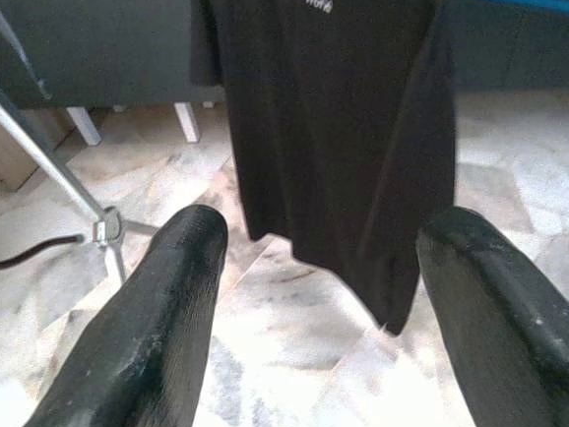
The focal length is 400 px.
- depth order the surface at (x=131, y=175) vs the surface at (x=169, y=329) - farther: the surface at (x=131, y=175)
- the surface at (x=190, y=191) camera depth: 118cm
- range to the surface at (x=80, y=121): 136cm
